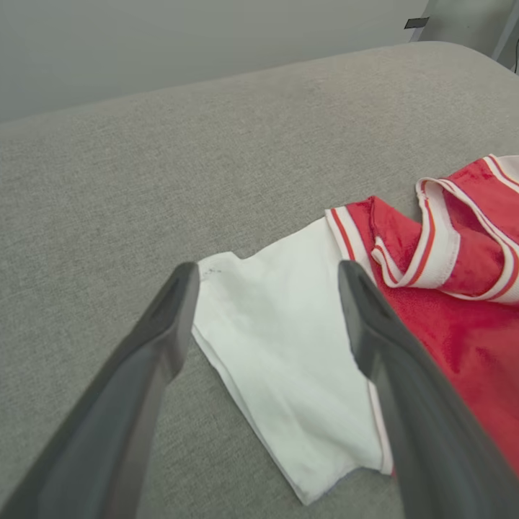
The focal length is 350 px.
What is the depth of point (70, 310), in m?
0.189
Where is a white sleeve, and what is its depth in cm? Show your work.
Position in the image: (270, 323)
Edge pixels: (253, 256), (332, 485)
Apparent size = √((332 - 253)² + (485 - 256)²) = 242 px
Physical size ≈ 12.6 cm
Depth = focal length × physical size / apparent size = 350 × 12.6 / 242 = 18.2 cm
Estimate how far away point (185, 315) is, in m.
0.087
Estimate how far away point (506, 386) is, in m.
0.177
